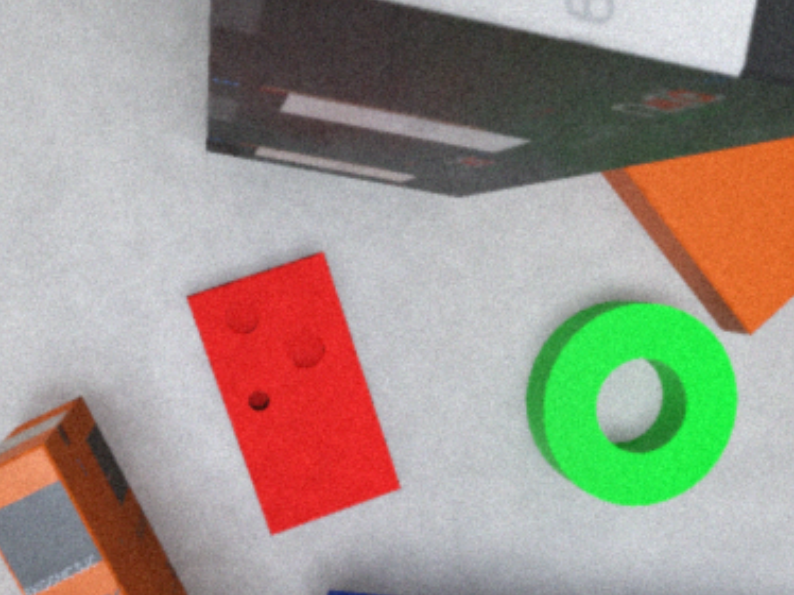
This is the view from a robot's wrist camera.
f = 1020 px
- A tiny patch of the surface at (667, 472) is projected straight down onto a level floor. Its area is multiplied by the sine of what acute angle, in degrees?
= 90
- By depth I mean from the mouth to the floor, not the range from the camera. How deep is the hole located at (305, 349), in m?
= 0.005
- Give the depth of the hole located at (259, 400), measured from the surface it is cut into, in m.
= 0.010
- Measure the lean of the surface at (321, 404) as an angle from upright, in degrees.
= 90
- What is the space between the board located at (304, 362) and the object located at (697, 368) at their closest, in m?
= 0.050
